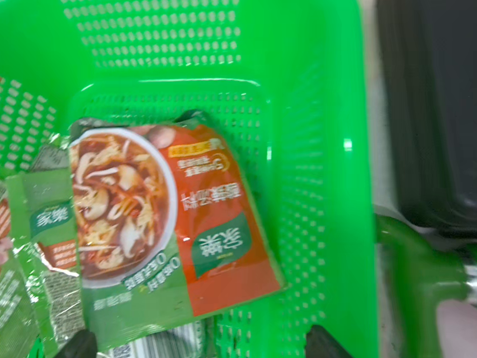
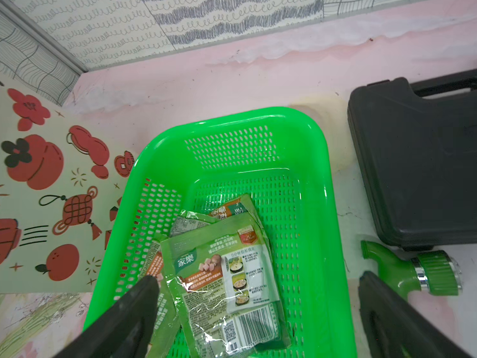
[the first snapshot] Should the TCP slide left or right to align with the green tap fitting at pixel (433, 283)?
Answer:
Right, judging by the image.
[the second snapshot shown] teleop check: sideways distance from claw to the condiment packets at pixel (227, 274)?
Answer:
About 36 mm left, I think.
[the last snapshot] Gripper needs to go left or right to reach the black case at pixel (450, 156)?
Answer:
Easy: right.
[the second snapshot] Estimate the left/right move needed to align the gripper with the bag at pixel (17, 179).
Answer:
That's 235 mm left.
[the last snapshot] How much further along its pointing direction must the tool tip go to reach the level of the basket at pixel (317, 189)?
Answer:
Around 126 mm to go.
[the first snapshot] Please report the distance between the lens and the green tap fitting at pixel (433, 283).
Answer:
The green tap fitting at pixel (433, 283) sits about 174 mm away.
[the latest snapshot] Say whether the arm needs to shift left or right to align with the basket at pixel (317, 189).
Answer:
Hmm, right.
